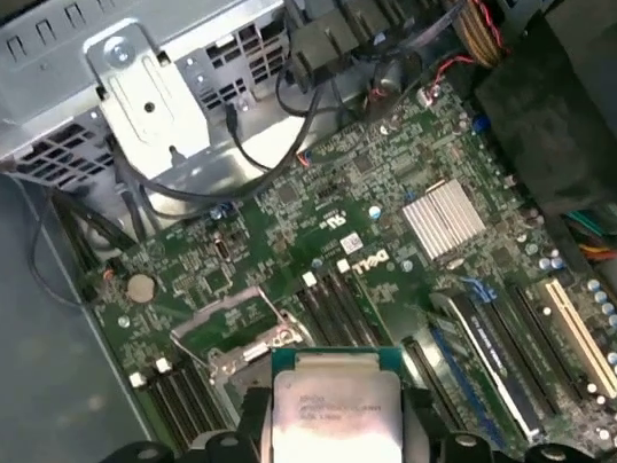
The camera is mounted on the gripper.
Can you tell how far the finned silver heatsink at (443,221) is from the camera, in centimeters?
Around 31.5 cm.
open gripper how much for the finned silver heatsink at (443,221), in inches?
roughly 1.7 in
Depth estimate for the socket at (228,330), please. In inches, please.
Approximately 12.6 in.
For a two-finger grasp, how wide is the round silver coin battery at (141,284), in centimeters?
It measures about 2.1 cm.
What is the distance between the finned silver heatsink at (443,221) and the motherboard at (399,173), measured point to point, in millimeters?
roughly 46 mm
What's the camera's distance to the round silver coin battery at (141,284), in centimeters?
Close to 31.9 cm.
